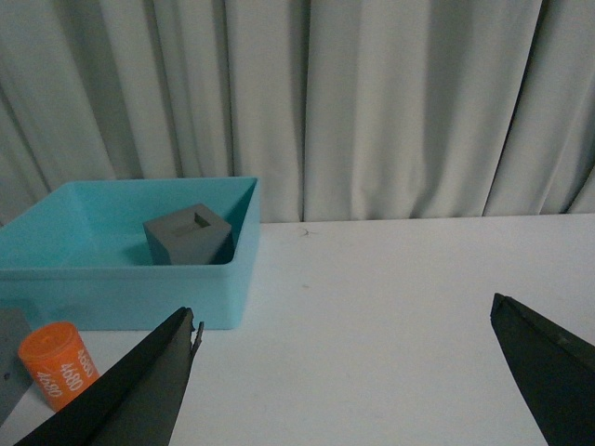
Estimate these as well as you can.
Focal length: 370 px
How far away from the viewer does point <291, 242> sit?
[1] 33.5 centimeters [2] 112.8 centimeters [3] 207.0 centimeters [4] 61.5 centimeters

[4]

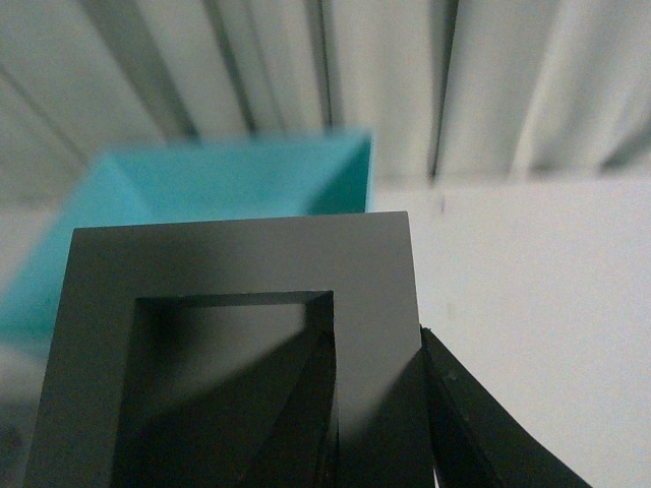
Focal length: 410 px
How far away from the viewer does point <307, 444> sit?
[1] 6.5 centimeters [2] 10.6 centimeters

[1]

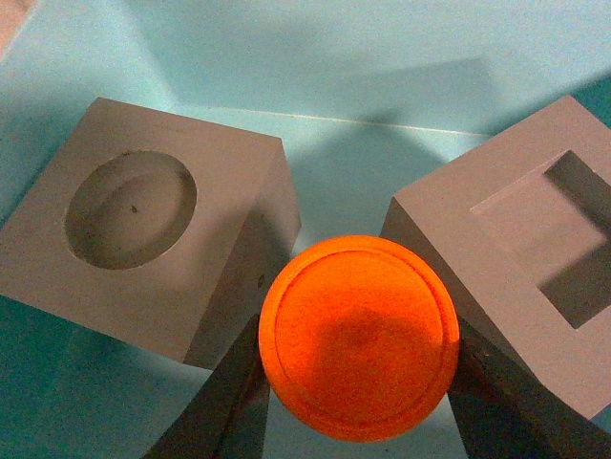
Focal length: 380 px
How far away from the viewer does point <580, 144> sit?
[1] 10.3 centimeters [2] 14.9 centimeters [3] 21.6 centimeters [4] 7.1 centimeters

[2]

